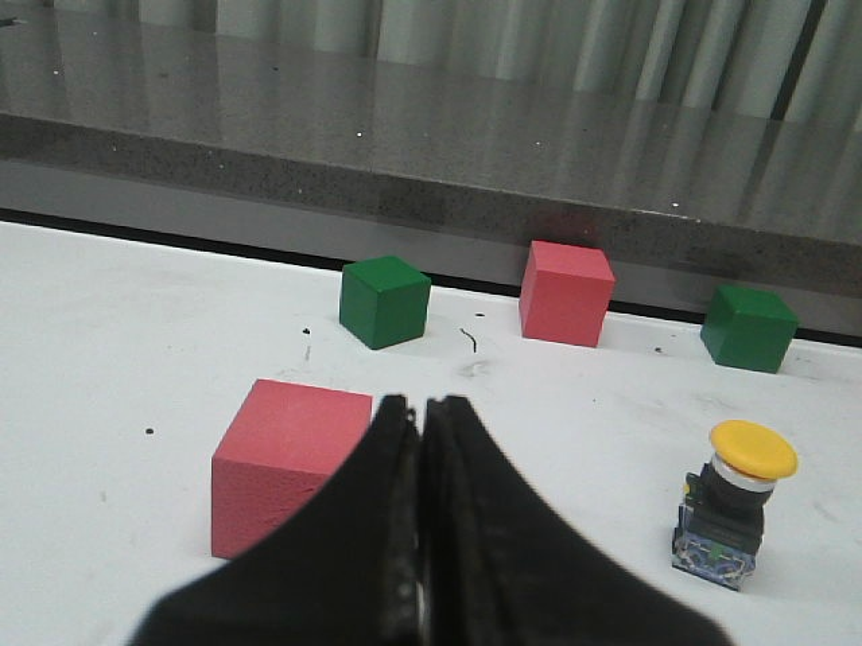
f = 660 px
Q1. Is the green cube seen at (384, 302) wider than 10 centimeters in width? (yes/no)
A1. no

Q2. Horizontal direction for moving the pink cube seen at (287, 463) to the button? (left/right)
A2. right

Q3. to bring the green cube seen at (384, 302) to the button, closer to camera or farther from camera?
A3. closer

Q4. quick one: in the image, would the green cube seen at (384, 302) go down or up to get to the button?
A4. down

Q5. Which way does the green cube seen at (384, 302) have to go in the picture to reach the pink cube seen at (287, 463)? Up or down?
A5. down

